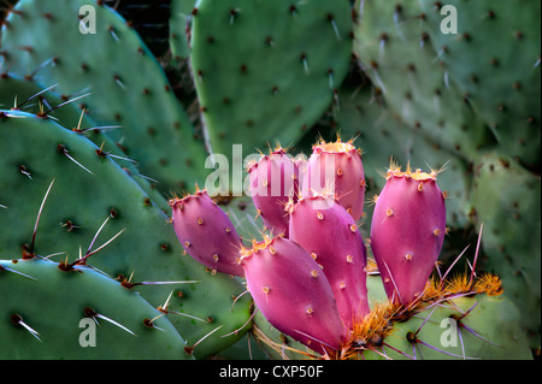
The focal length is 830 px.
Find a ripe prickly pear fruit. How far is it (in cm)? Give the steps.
Pixel: (407, 231)
Edges: (402, 303), (408, 166)
Size in pixels = sqrt((408 - 402)^2 + (303 - 166)^2) = 137 px
True size ≈ 7.1 cm
Depth = focal length * true size / size in pixels = 830 * 7.1 / 137 = 43.0 cm
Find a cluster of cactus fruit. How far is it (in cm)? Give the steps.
Pixel: (334, 249)
Edges: (170, 204), (500, 293)
Size in pixels = sqrt((500 - 170)^2 + (293 - 204)^2) = 342 px
True size ≈ 17.6 cm
Depth = focal length * true size / size in pixels = 830 * 17.6 / 342 = 42.7 cm
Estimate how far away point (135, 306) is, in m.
0.410
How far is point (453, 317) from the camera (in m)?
0.432
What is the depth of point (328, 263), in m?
0.424
